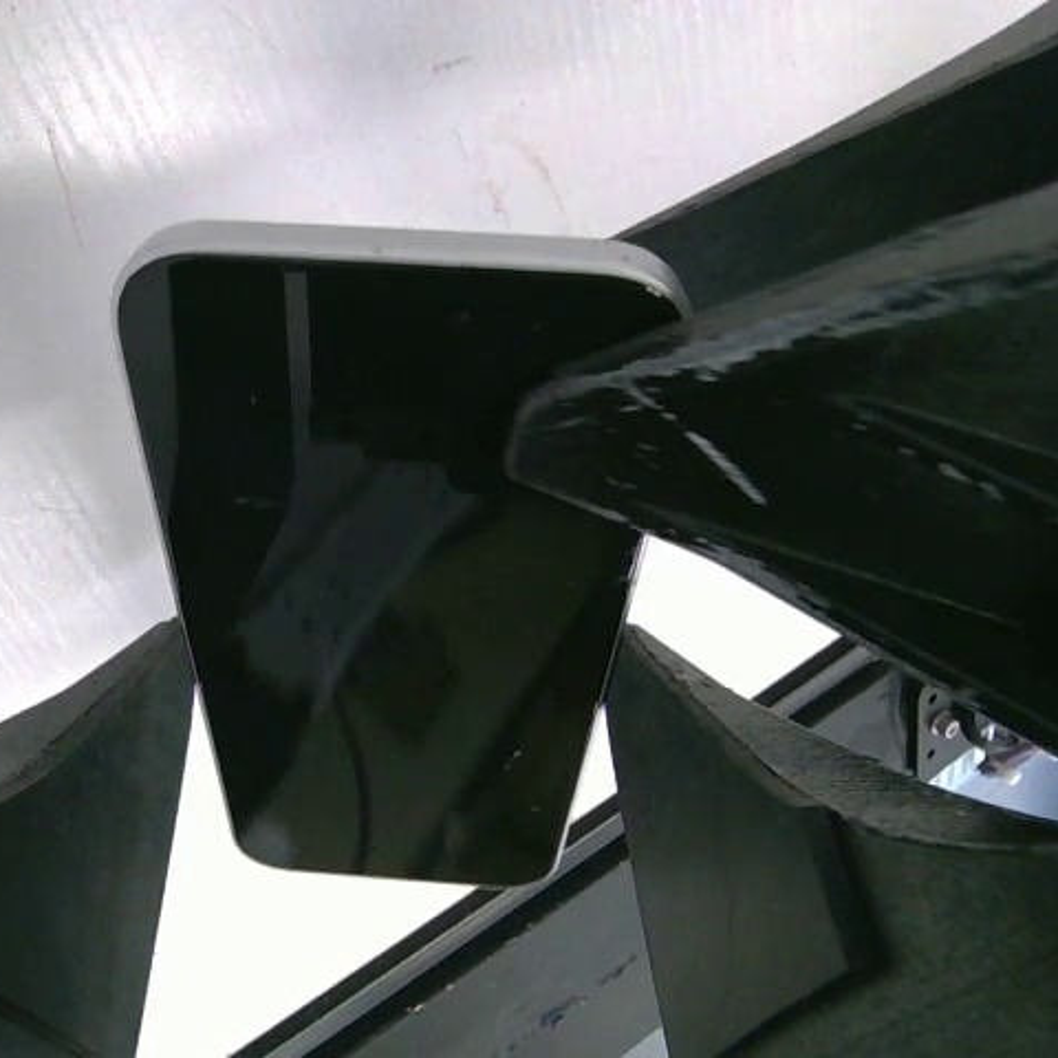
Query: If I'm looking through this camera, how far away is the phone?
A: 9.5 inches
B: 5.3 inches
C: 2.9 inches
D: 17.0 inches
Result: B
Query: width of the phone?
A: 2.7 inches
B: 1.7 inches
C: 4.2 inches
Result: A
